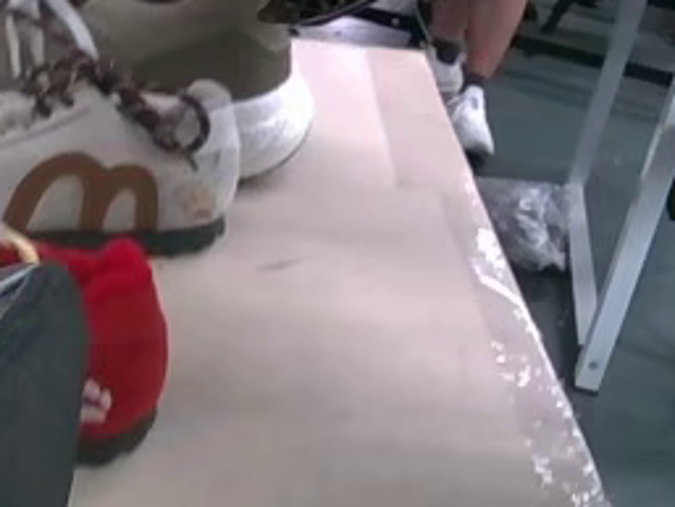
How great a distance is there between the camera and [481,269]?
46.8 centimetres

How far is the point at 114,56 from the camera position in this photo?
1.488 feet

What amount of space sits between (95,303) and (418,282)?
17.8cm

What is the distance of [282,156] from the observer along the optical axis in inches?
19.87

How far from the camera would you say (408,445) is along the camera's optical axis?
35.9cm

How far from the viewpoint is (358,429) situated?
0.363m

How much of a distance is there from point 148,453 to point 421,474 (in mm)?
89

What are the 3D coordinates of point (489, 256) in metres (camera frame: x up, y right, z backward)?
(-0.001, 0.070, -0.478)

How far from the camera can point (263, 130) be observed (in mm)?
487

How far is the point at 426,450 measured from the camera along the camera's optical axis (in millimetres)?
358

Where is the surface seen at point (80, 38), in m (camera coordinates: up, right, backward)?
(0.092, -0.109, -0.441)

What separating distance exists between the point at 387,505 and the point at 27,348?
0.867 ft

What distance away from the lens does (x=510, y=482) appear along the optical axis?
0.351 meters

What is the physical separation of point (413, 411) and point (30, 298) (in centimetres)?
30.1

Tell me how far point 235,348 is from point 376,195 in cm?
15.0

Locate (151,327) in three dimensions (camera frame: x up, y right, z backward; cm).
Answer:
(-2.2, -5.6, -32.0)

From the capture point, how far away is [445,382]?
39.3 cm

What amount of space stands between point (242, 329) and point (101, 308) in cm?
10.1
